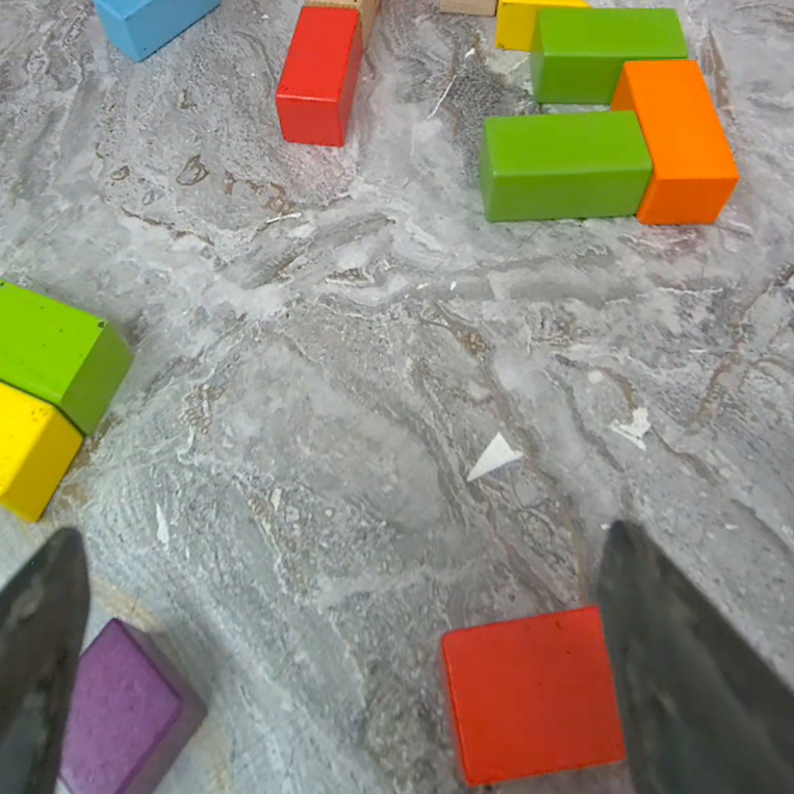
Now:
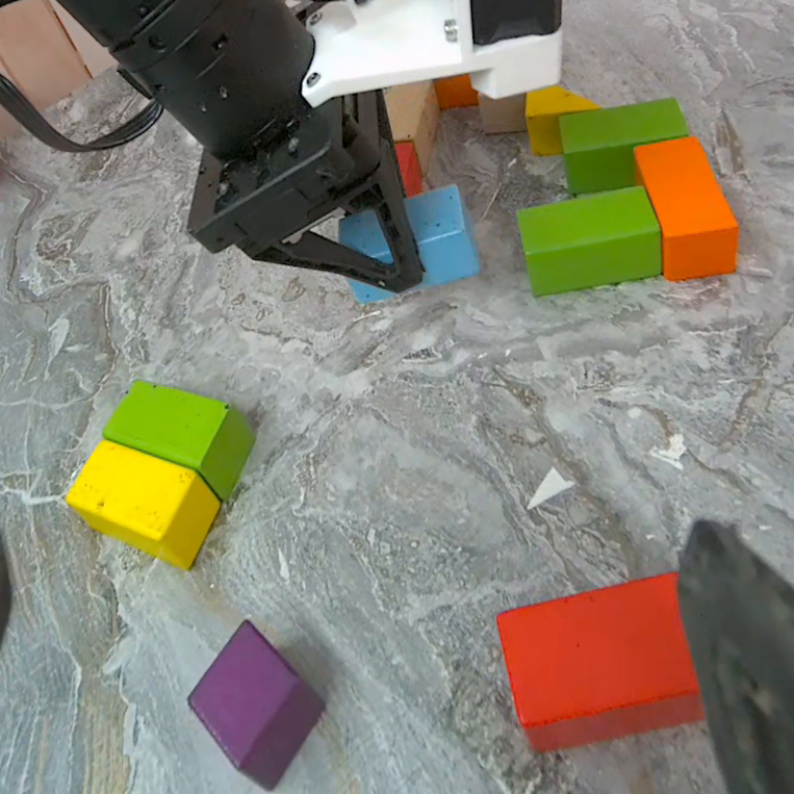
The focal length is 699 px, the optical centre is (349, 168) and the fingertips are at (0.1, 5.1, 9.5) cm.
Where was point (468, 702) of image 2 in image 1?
[385, 715]
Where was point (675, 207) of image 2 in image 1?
[670, 144]
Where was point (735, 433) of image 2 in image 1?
[704, 413]
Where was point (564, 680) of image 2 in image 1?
[523, 726]
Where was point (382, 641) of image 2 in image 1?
[283, 632]
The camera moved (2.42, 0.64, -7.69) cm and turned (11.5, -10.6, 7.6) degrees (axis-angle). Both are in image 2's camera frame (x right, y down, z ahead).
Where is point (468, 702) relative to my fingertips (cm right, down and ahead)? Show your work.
Match in image 1: (385, 715)
Lens distortion: small
Corrected for the turn = (385, 715) rotated by (-11.5, 10.6, -7.6) degrees = (644, 998)
Parallax in y = 998 - 702 = 296 px
Pixels from centre = 998 - 168 = 830 px
Depth = (focal length × move down - pixels from centre × move ahead) / parallax = (699 × 0.64 - 830 × (-7.69)) / 296 = (447.36 - (-6382.7)) / 296 = 6830.06 / 296 = 23.1 cm
Right of the camera ≈ 4.0 cm
Down from the camera ≈ 16.5 cm
Offset = (right, down, depth) - fingertips = (4.0, 16.5, 23.1) - (0.1, 5.1, 9.5) = (3.9, 11.4, 13.6) cm
Between the fingers? no
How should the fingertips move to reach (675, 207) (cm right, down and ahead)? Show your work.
Match in image 1: (670, 144)
Lens distortion: small
Corrected for the turn = (670, 144) rotated by (-11.5, 10.6, -7.6) degrees = (849, 234)
Parallax in x = 849 - 675 = 174 px
Pixels from centre = 849 - 349 = 500 px
Depth = (focal length × move right - pixels from centre × move ahead) / parallax = (699 × 2.42 - 500 × (-7.69)) / 174 = (1691.58 - (-3845)) / 174 = 5536.58 / 174 = 31.8 cm
Right of the camera = (x - centre x) × depth / focal length = (675 - 349) × 31.8 / 699 = 14.8 cm
Down from the camera = (y - centre y) × depth / focal length = (207 - 168) × 31.8 / 699 = 1.8 cm
Offset = (right, down, depth) - fingertips = (14.8, 1.8, 31.8) - (0.1, 5.1, 9.5) = (14.7, -3.3, 22.3) cm
Between the fingers? no
